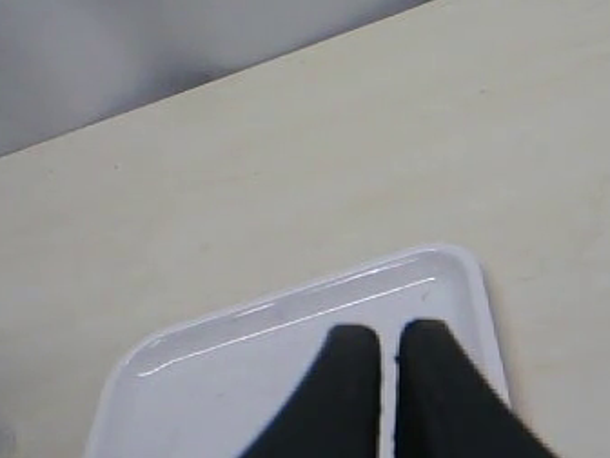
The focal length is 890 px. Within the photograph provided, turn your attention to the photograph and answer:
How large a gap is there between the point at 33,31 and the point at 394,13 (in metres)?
0.289

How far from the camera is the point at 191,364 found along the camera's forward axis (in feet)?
1.504

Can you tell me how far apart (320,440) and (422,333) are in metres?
0.032

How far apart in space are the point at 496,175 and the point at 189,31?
1.114 feet

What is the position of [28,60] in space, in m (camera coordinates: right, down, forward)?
(-0.225, -0.137, 0.742)

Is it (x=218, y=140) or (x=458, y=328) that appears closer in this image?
(x=458, y=328)

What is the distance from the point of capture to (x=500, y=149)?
0.493 meters

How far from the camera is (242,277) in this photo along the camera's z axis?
0.501 m

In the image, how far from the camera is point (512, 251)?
42.3 centimetres

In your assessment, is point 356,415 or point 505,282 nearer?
point 356,415

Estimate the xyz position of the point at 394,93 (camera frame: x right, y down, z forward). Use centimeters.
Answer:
(6.1, -9.1, 59.7)

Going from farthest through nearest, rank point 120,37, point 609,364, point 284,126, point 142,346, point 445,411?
1. point 120,37
2. point 284,126
3. point 142,346
4. point 609,364
5. point 445,411

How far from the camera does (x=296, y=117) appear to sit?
62.5 cm

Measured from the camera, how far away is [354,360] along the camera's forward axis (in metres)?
0.103

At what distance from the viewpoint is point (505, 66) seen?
565mm

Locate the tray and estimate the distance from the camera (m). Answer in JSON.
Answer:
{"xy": [236, 380], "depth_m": 0.435}

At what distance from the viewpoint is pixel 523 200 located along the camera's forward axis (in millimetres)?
450

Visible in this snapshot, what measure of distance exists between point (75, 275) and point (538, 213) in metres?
0.297
